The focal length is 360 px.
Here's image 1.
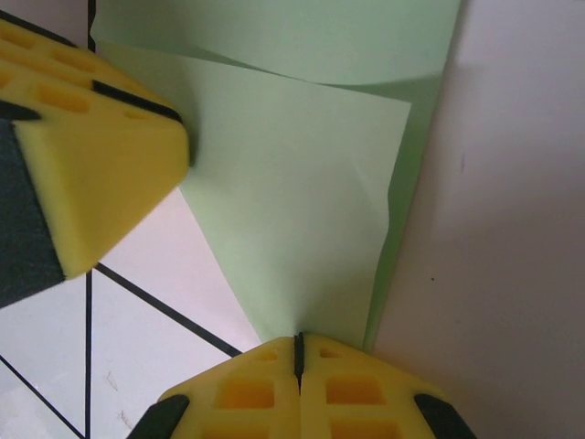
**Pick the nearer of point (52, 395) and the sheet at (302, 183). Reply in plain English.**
Out of point (52, 395) and the sheet at (302, 183), closest to the camera is the sheet at (302, 183).

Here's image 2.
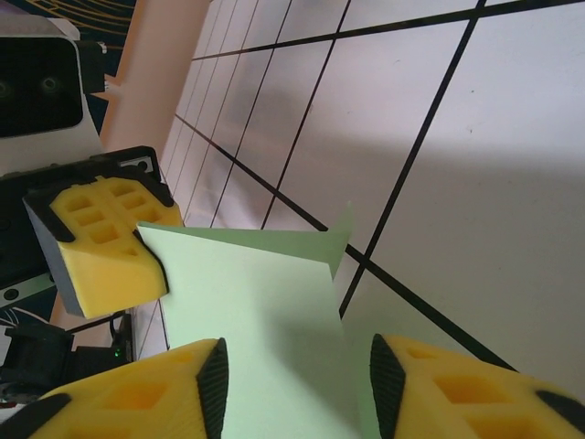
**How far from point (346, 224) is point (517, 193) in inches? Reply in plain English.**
The real-world distance between point (517, 193) and point (346, 224) is approximately 2.9 in.

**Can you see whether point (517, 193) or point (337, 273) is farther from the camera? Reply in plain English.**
Comparing point (517, 193) with point (337, 273), the object at greater depth is point (337, 273).

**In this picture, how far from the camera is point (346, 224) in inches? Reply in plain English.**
The camera is separated from point (346, 224) by 6.5 in.

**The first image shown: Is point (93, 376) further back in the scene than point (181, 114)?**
Yes.

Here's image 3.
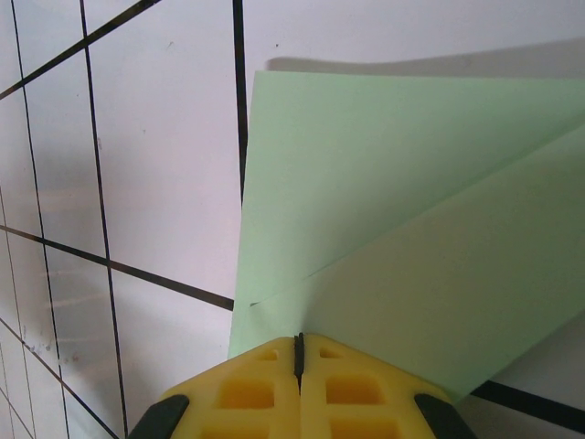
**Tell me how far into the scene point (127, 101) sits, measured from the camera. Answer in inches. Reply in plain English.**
Point (127, 101) has a depth from the camera of 5.5 in.

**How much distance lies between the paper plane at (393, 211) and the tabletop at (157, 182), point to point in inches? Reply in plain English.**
The Euclidean distance from the paper plane at (393, 211) to the tabletop at (157, 182) measures 3.7 in.

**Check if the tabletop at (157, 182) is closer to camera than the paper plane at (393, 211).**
No.

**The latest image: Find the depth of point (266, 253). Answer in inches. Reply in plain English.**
The picture puts point (266, 253) at a depth of 3.8 in.

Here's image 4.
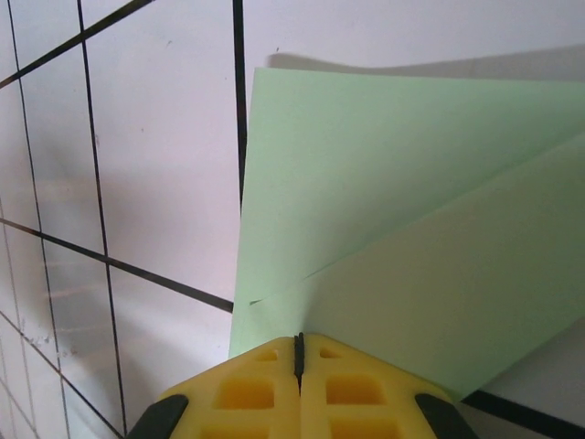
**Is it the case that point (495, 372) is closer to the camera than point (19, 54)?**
Yes.

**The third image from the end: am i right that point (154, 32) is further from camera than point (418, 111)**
Yes.

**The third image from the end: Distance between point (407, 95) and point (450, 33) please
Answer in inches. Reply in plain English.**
As the crow flies, point (407, 95) to point (450, 33) is 1.0 in.

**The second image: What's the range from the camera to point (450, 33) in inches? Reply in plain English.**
Relative to the camera, point (450, 33) sits at a depth of 5.4 in.

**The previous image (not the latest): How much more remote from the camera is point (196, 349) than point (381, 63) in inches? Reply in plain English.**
The additional distance from the camera to point (196, 349), beyond point (381, 63), is 2.3 in.

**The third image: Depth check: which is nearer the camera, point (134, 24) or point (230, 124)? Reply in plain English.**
Comparing point (134, 24) and point (230, 124), the smaller distance from the camera belongs to point (230, 124).

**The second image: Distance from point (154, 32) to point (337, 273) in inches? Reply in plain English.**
Taking depth into account, point (337, 273) and point (154, 32) are 25.9 in apart.

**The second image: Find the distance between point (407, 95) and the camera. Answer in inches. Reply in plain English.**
Point (407, 95) appears at a camera distance of 5.8 in.

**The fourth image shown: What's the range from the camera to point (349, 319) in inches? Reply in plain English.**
The range from the camera to point (349, 319) is 3.3 in.

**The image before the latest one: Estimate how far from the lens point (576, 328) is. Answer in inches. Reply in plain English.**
Point (576, 328) appears at a camera distance of 2.2 in.

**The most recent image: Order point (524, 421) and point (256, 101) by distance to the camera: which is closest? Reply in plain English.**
Of point (524, 421) and point (256, 101), the camera is closer to point (524, 421).

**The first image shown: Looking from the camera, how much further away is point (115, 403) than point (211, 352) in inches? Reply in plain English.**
Compared with point (211, 352), point (115, 403) is farther from the lens by 1.5 in.

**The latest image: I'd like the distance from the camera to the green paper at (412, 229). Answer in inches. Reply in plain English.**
As far as I can tell, the green paper at (412, 229) is 2.8 in from the camera.

